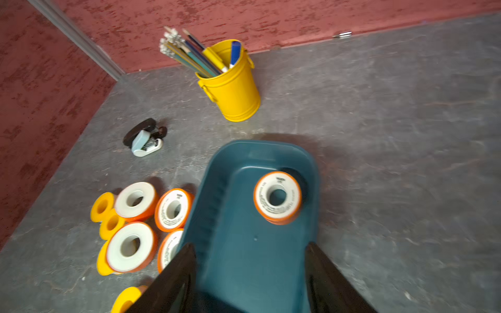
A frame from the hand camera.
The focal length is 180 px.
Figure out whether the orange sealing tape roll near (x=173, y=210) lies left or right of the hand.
Left
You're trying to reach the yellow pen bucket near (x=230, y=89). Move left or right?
Left
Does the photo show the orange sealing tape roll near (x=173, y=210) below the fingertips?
No
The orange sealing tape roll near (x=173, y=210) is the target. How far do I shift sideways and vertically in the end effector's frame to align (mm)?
141mm left / 149mm down
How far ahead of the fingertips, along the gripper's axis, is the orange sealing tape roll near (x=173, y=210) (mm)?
Approx. 188mm
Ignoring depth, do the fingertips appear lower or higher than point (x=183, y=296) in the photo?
Higher
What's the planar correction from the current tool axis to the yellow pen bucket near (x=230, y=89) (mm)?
32mm left / 43mm up
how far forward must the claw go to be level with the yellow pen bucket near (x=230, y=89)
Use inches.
Approx. 10.4in
